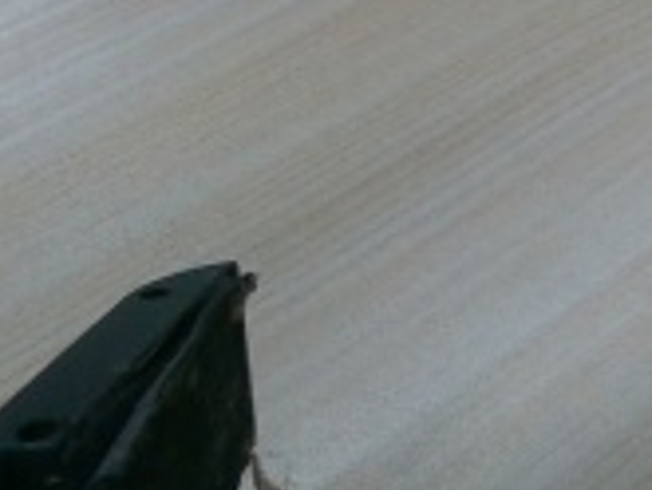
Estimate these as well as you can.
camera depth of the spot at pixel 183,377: 83 millimeters.
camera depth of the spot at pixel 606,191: 150 millimeters.
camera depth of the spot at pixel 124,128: 169 millimeters.
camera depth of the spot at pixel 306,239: 152 millimeters.
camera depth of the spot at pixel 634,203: 148 millimeters.
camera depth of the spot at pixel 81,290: 152 millimeters.
